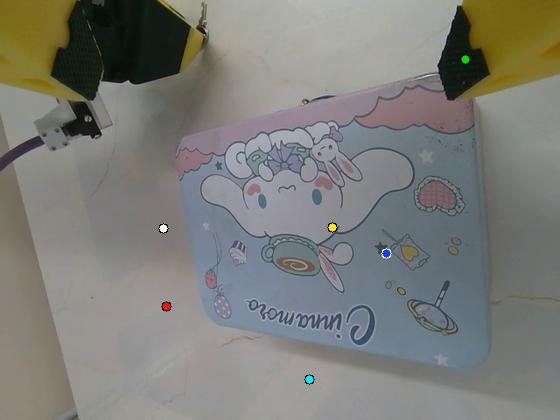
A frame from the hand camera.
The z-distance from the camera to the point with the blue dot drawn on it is 0.161m.
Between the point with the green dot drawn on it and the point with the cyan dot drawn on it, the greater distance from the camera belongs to the point with the cyan dot drawn on it.
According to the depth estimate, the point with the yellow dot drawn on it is 0.174m from the camera.
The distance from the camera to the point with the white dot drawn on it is 0.372m.
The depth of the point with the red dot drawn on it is 0.397m.
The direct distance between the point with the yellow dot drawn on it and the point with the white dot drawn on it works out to 0.251m.
